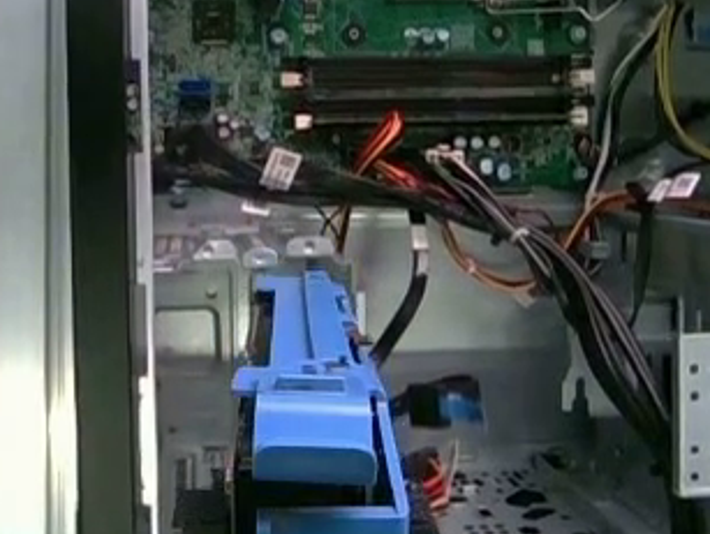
<question>What distance separates point (664, 528) from the camera?
(a) 0.242 metres (b) 0.773 metres (c) 0.433 metres (d) 1.381 metres</question>
<answer>(c) 0.433 metres</answer>
<question>Point (491, 502) from point (660, 294), distance?
(a) 0.128 metres (b) 0.066 metres (c) 0.034 metres</question>
<answer>(a) 0.128 metres</answer>
<question>Is point (660, 294) less than 0.9 metres out from the lens?
(a) No (b) Yes</question>
<answer>(b) Yes</answer>
<question>How much distance separates the camera from point (301, 528)?
(a) 0.066 metres (b) 0.033 metres (c) 0.017 metres (d) 0.131 metres</question>
<answer>(d) 0.131 metres</answer>
<question>What margin of depth does point (570, 475) have over point (620, 345)?
(a) 0.094 metres (b) 0.381 metres (c) 0.189 metres</question>
<answer>(a) 0.094 metres</answer>
<question>Find the depth of point (491, 502).
(a) 0.467 metres (b) 0.995 metres</question>
<answer>(a) 0.467 metres</answer>
<question>Determine the distance from point (570, 475) to point (660, 162).
(a) 0.168 metres (b) 0.111 metres</question>
<answer>(a) 0.168 metres</answer>
